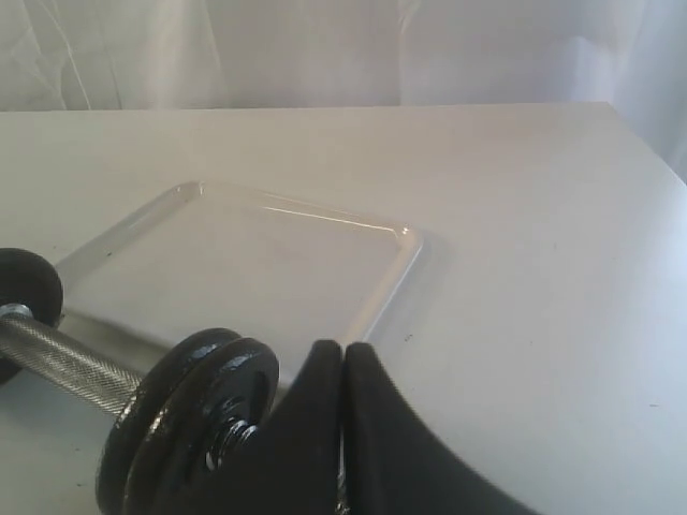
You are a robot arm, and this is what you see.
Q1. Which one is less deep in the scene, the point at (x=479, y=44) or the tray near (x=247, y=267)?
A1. The closer one is the tray near (x=247, y=267).

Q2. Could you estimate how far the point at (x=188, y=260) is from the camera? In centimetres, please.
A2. Close to 41.8cm.

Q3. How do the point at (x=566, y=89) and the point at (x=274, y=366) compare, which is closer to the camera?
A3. The point at (x=274, y=366).

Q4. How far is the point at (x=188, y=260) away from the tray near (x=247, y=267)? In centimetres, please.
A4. Just about 5.1cm.

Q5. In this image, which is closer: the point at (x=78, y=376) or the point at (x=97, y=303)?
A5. The point at (x=78, y=376) is nearer.

